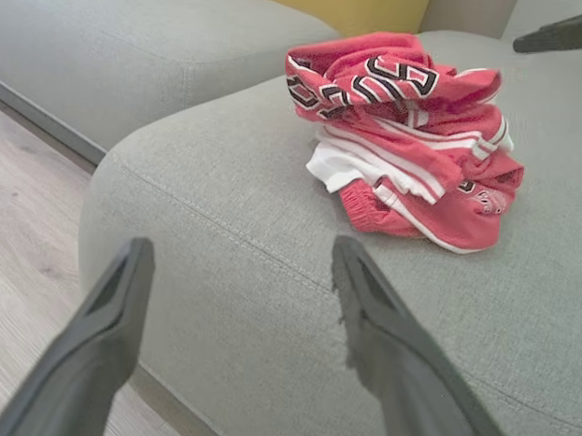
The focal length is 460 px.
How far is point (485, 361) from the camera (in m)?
0.32
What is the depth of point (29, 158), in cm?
104.9
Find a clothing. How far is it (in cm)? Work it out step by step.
Position in the image: (418, 164)
Endpoints: (307, 168), (505, 121)
Size in pixels = √((505 - 307)² + (168 - 121)²) = 204 px
True size ≈ 16.6 cm
Distance = focal length × true size / size in pixels = 460 × 16.6 / 204 = 37.4 cm
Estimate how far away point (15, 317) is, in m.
0.69
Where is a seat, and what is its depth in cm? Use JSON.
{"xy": [538, 309], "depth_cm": 34.5}
